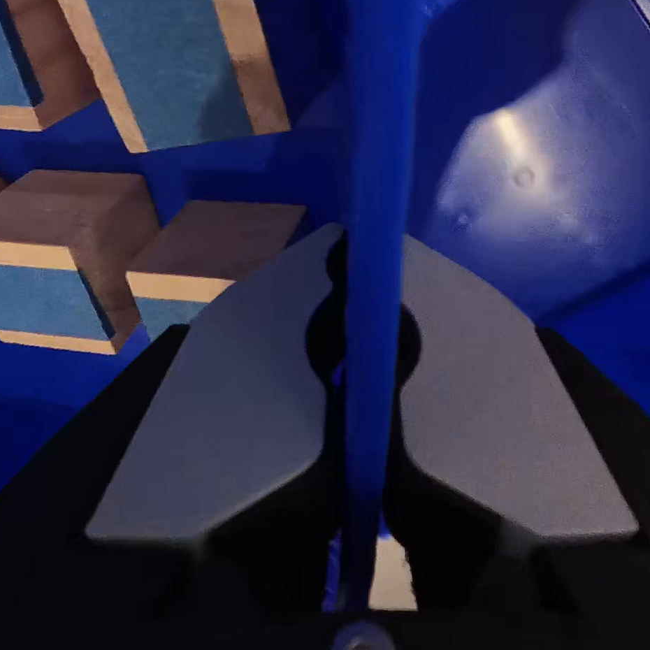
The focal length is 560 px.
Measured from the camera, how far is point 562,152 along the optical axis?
0.918 feet

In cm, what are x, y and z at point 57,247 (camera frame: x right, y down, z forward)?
(-6.6, -2.1, 14.5)

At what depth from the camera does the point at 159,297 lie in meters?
0.145

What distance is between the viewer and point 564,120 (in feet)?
0.886

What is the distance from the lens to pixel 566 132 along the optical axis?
0.273 meters

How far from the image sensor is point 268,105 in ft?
0.347

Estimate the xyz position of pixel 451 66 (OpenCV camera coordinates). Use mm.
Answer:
(66, -134, 271)

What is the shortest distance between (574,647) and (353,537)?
0.131 ft

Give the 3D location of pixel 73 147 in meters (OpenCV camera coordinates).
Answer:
(-0.072, -0.053, 0.165)

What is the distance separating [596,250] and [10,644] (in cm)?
31.8

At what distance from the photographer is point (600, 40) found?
243mm

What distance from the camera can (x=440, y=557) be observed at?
7.6cm

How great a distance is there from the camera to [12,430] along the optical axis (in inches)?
9.69

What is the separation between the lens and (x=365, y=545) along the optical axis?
0.294ft
